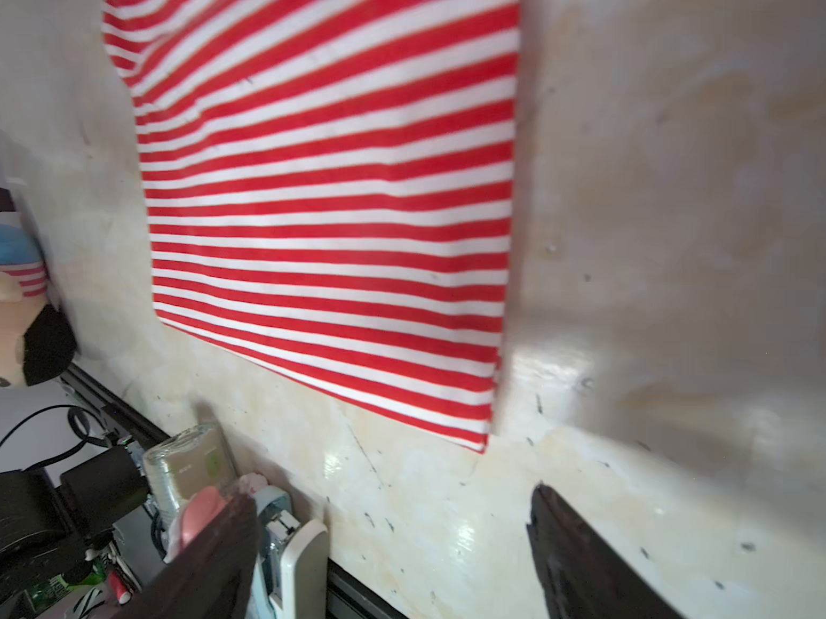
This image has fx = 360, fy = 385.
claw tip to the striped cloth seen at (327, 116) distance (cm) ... 11.9
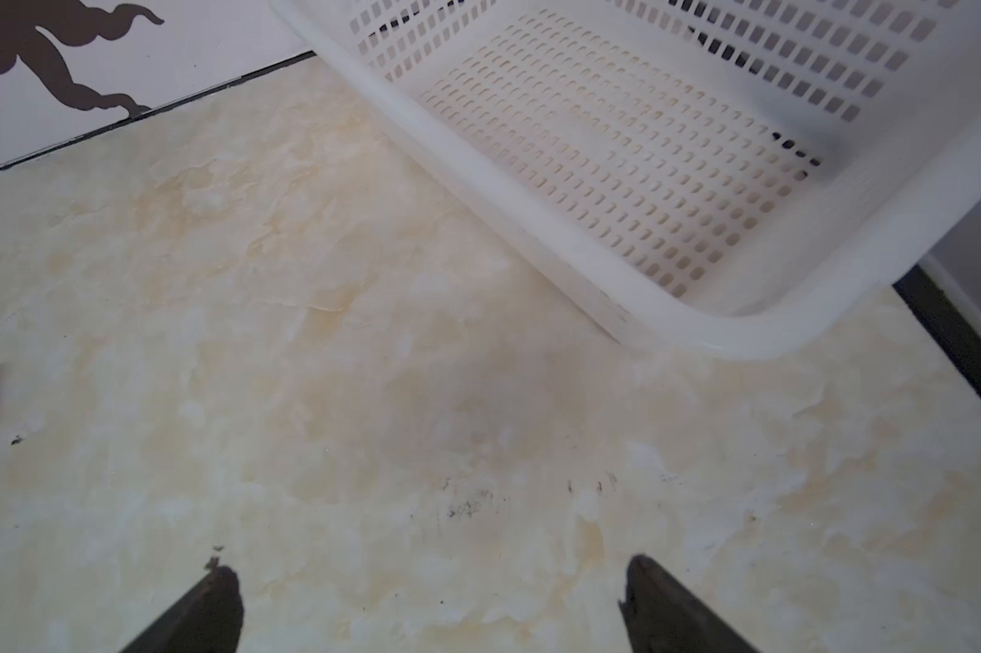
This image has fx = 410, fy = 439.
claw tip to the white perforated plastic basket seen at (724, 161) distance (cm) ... 31.2
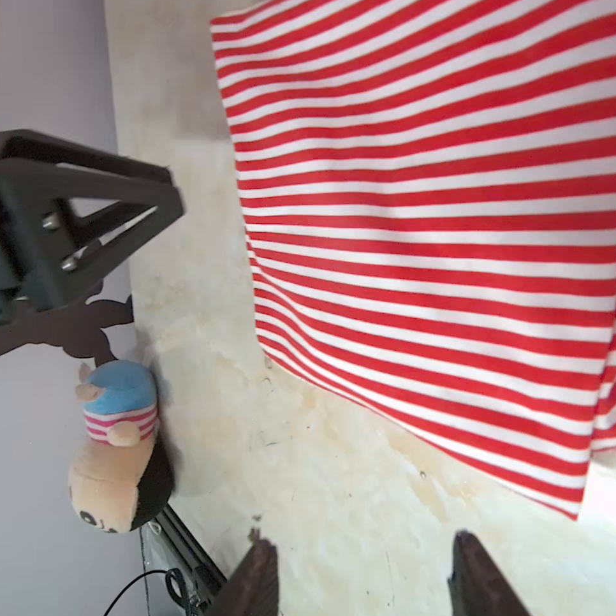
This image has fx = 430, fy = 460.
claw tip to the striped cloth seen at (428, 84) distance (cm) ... 15.4
